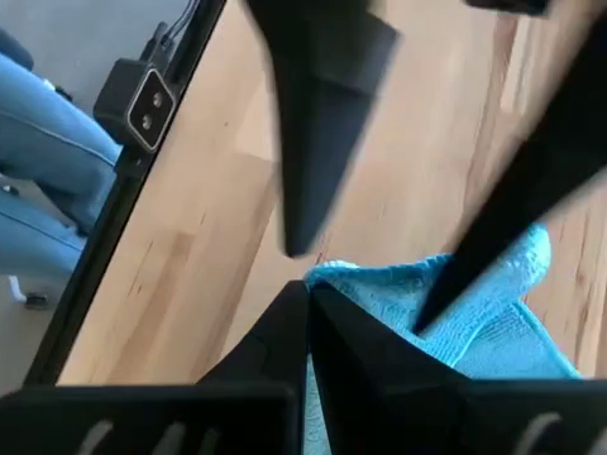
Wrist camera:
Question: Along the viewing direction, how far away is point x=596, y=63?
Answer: 8.8 cm or so.

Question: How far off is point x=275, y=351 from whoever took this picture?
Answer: Depth: 6.7 cm.

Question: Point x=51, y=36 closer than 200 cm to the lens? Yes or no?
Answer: yes

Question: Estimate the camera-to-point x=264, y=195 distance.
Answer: I'd estimate 28.6 cm.

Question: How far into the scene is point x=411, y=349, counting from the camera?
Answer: The depth is 7.0 cm.

